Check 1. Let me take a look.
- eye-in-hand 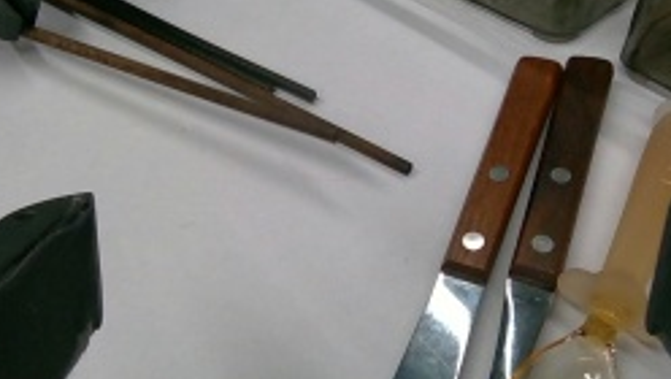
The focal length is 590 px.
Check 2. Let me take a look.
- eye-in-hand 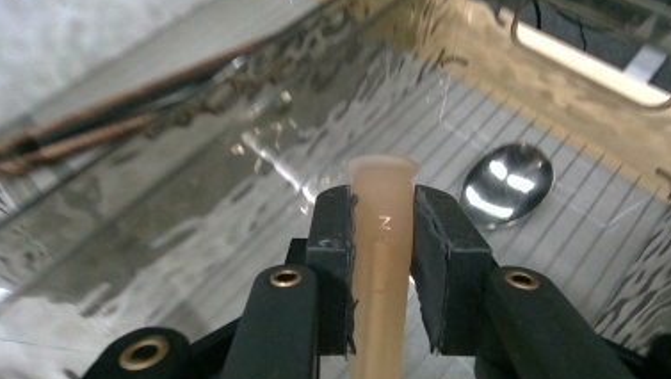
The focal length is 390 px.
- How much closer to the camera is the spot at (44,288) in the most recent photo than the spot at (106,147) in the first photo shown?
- 80 mm
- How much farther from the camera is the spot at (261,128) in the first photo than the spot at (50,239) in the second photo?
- 77 mm
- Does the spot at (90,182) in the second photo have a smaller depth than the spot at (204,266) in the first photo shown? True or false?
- true
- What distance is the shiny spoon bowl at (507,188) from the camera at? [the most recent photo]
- approx. 181 mm
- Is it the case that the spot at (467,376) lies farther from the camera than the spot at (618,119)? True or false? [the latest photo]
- false
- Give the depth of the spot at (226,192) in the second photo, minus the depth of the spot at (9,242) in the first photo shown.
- 123 mm
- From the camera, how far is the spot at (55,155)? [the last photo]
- approx. 233 mm
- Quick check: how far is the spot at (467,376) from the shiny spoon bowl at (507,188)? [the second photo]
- approx. 86 mm
